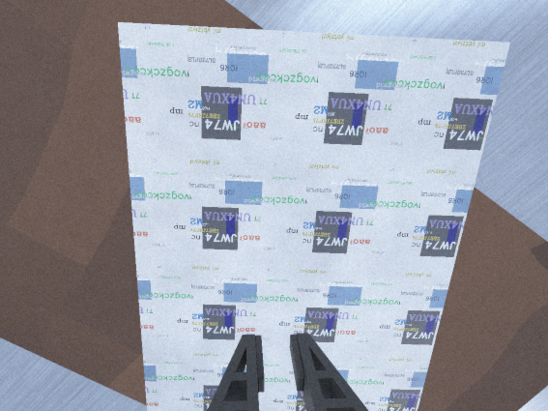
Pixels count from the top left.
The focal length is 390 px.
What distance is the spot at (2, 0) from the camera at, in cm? 19.8 cm
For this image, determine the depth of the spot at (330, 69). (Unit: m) 0.218 m
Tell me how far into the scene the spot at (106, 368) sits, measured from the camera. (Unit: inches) 11.0 in
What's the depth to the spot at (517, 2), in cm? 21.4 cm
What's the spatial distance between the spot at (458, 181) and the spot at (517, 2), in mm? 98 mm
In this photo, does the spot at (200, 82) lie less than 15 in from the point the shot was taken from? yes
